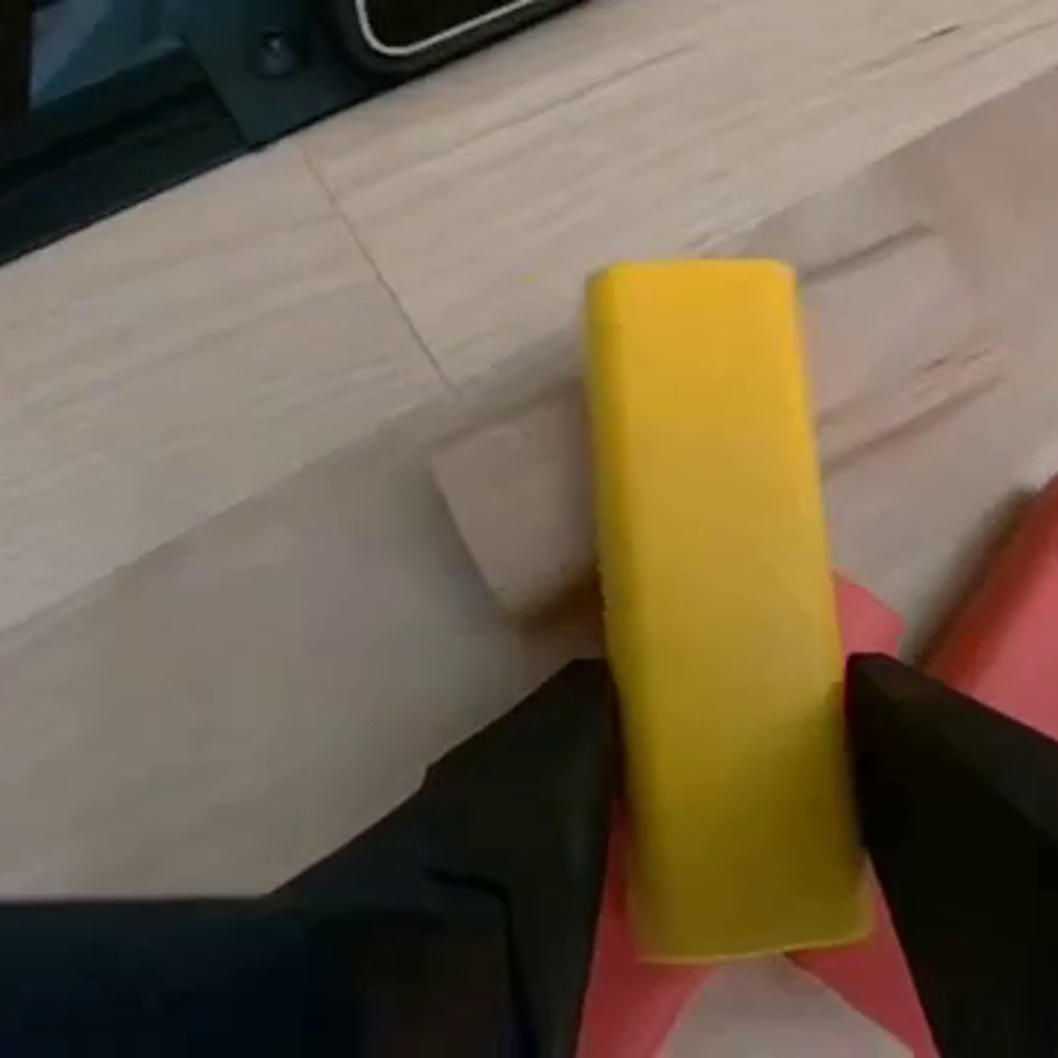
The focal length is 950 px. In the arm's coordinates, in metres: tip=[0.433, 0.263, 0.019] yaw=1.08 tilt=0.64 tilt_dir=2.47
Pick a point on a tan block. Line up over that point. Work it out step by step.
Tan block: pixel (530, 486)
Spot straight below the gripper: (728, 694)
Error right in the image ≈ -0.024 m
Error up in the image ≈ 0.024 m
Image right, in the arm's axes = (cos(yaw), sin(yaw)) = (cos(1.08), sin(1.08)) = (0.471, 0.882)
Image up, in the arm's axes = (-sin(yaw), cos(yaw)) = (-0.882, 0.471)
Move = error right · image right + error up · image up = -0.024 · (0.471, 0.882) + 0.024 · (-0.882, 0.471) = (-0.032, -0.010) m
Target = tip + move = (0.433, 0.263) + (-0.032, -0.010) = (0.401, 0.253) m
Distance to move = √((-0.032)² + (-0.010)²) = 0.034 m
Lined up to begin with (within 0.02 m)? 0.034 ≥ 0.02, so no
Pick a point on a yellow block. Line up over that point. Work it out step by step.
Yellow block: pixel (706, 618)
Spot straight below the gripper: (728, 694)
Error right in the image ≈ -0.006 m
Error up in the image ≈ 0.006 m
Image right, in the arm's axes = (cos(yaw), sin(yaw)) = (cos(1.08), sin(1.08)) = (0.471, 0.882)
Image up, in the arm's axes = (-sin(yaw), cos(yaw)) = (-0.882, 0.471)
Move = error right · image right + error up · image up = -0.006 · (0.471, 0.882) + 0.006 · (-0.882, 0.471) = (-0.008, -0.002) m
Target = tip + move = (0.433, 0.263) + (-0.008, -0.002) = (0.425, 0.261) m
Distance to move = √((-0.008)² + (-0.002)²) = 0.008 m
Lined up to begin with (within 0.02 m)? 0.008 < 0.02, so yes
